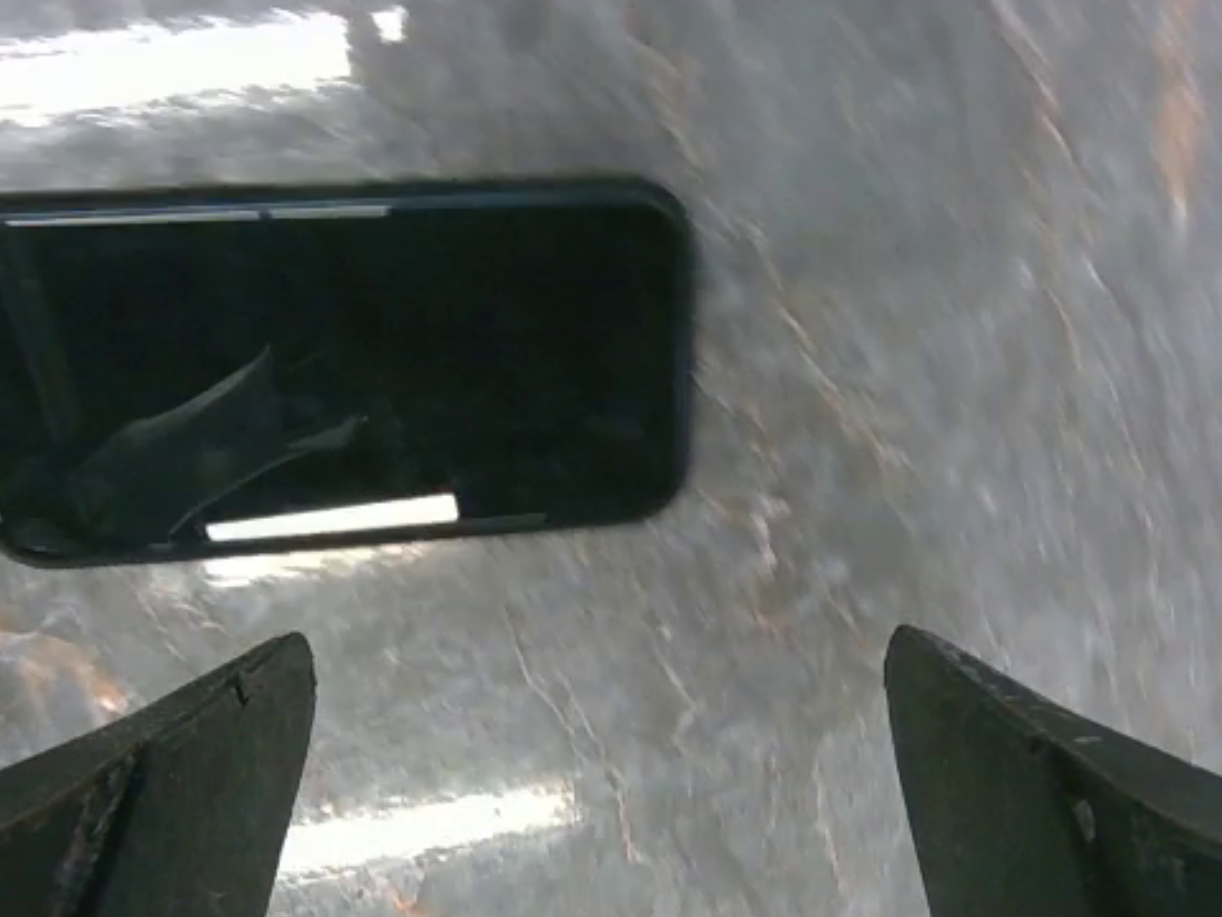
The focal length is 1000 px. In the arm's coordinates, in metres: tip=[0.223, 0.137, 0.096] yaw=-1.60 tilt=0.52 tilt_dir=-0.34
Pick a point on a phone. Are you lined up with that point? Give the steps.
Phone: pixel (303, 369)
Where the gripper would land: (537, 481)
Gap right in the picture ≈ -0.048 m
Gap up in the picture ≈ 0.029 m
Picture right, in the arm's axes = (cos(yaw), sin(yaw)) = (cos(-1.60), sin(-1.60)) = (-0.029, -1.000)
Picture up, in the arm's axes = (-sin(yaw), cos(yaw)) = (1.000, -0.029)
Move = gap right · picture right + gap up · picture up = -0.048 · (-0.029, -1.000) + 0.029 · (1.000, -0.029) = (0.030, 0.047) m
Target = tip + move = (0.223, 0.137) + (0.030, 0.047) = (0.253, 0.184) m
Length of the move = √(0.030² + 0.047²) = 0.056 m
Lined up (within 0.02 m)? 0.056 ≥ 0.02, so no
